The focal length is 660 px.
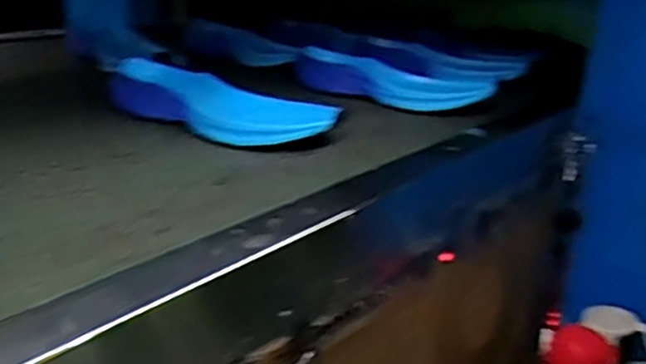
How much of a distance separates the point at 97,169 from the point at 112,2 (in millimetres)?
978

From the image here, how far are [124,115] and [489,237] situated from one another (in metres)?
0.41

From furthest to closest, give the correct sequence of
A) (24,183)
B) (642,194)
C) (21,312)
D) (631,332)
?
(642,194), (631,332), (24,183), (21,312)

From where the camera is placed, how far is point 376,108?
2.604 feet

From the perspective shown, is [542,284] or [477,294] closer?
[477,294]

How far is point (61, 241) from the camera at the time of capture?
1.333ft

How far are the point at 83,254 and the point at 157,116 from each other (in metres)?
0.27

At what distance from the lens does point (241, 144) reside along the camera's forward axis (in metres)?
0.59

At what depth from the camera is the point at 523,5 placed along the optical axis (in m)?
0.91

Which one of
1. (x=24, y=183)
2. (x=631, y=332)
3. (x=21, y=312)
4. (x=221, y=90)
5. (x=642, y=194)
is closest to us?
(x=21, y=312)

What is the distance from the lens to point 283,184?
1.661 ft

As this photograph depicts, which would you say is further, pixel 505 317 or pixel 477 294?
pixel 505 317

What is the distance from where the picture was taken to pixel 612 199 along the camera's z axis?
2.831 ft

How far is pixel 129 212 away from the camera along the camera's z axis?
0.45 m

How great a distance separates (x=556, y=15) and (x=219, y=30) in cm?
49.1

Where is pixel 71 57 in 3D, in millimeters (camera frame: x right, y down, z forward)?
(-343, -170, 901)

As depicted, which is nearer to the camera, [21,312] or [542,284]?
[21,312]

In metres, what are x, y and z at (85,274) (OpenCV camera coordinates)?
(-0.136, 0.053, 0.377)

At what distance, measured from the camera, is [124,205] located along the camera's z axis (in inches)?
18.21

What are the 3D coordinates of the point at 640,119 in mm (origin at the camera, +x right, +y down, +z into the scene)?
(382, -75, 793)

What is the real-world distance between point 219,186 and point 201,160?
66 mm

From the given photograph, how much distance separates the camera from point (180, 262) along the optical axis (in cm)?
38.6

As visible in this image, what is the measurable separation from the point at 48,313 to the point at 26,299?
21mm
